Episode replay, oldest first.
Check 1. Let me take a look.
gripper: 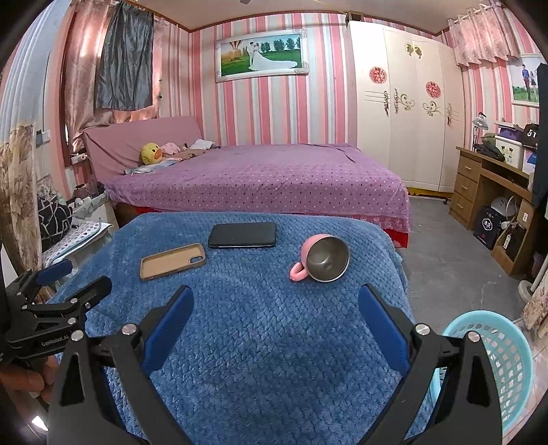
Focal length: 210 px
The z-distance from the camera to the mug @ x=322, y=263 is 37 cm.
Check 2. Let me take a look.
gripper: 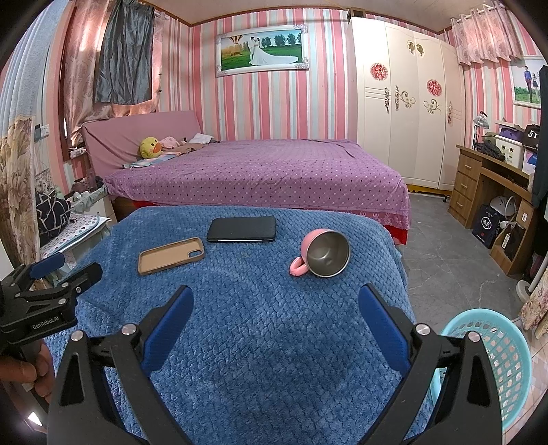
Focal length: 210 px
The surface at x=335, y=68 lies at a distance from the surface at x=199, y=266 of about 302 cm.
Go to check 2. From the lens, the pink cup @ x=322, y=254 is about 36 cm away.
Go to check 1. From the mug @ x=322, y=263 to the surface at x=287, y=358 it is 18 cm.
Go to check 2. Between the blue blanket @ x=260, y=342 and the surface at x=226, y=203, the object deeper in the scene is the surface at x=226, y=203.
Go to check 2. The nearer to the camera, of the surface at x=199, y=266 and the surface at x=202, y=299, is the surface at x=202, y=299.
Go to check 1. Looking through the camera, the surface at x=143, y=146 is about 179 cm away.
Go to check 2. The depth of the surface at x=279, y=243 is 45 cm.
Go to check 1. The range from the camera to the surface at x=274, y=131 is 279 cm.
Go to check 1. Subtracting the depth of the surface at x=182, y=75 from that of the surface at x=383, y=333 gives -228 cm.
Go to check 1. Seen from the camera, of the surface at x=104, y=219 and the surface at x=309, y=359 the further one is the surface at x=104, y=219.
